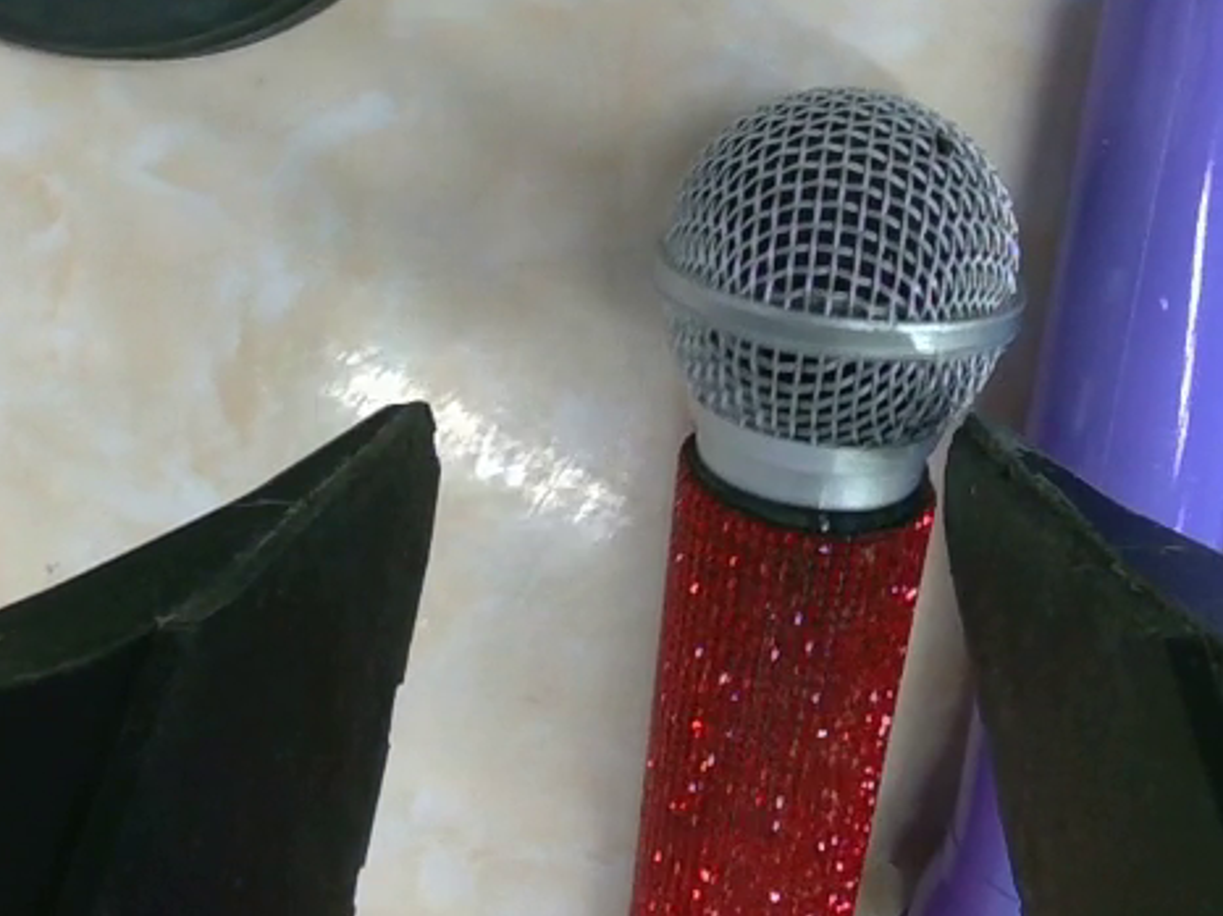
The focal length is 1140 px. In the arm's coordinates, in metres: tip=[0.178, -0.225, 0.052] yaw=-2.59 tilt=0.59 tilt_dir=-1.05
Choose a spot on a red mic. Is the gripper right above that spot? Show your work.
Red mic: pixel (804, 534)
Going straight down, the gripper lands at: (678, 420)
Offset right in the picture ≈ 0.016 m
Offset up in the picture ≈ -0.014 m
Picture right, in the arm's axes = (cos(yaw), sin(yaw)) = (cos(-2.59), sin(-2.59)) = (-0.852, -0.524)
Picture up, in the arm's axes = (-sin(yaw), cos(yaw)) = (0.524, -0.852)
Move = offset right · picture right + offset up · picture up = 0.016 · (-0.852, -0.524) + (-0.014) · (0.524, -0.852) = (-0.021, 0.004) m
Target = tip + move = (0.178, -0.225) + (-0.021, 0.004) = (0.157, -0.221) m
Distance to move = √((-0.021)² + 0.004²) = 0.021 m
Lined up (within 0.02 m)? 0.021 ≥ 0.02, so no
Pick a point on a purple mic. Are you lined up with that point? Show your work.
Purple mic: pixel (1187, 192)
Going straight down, the gripper lands at: (678, 420)
Offset right in the picture ≈ 0.071 m
Offset up in the picture ≈ 0.030 m
Picture right, in the arm's axes = (cos(yaw), sin(yaw)) = (cos(-2.59), sin(-2.59)) = (-0.852, -0.524)
Picture up, in the arm's axes = (-sin(yaw), cos(yaw)) = (0.524, -0.852)
Move = offset right · picture right + offset up · picture up = 0.071 · (-0.852, -0.524) + 0.030 · (0.524, -0.852) = (-0.045, -0.063) m
Target = tip + move = (0.178, -0.225) + (-0.045, -0.063) = (0.133, -0.288) m
Distance to move = √((-0.045)² + (-0.063)²) = 0.077 m
Lined up (within 0.02 m)? 0.077 ≥ 0.02, so no
